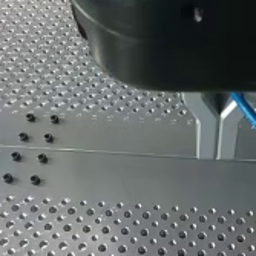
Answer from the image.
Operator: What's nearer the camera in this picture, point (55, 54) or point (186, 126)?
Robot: point (186, 126)
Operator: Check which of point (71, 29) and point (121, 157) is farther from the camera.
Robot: point (71, 29)
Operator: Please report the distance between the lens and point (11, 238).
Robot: 49.0 cm
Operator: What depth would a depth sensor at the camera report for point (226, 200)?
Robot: 49.8 cm
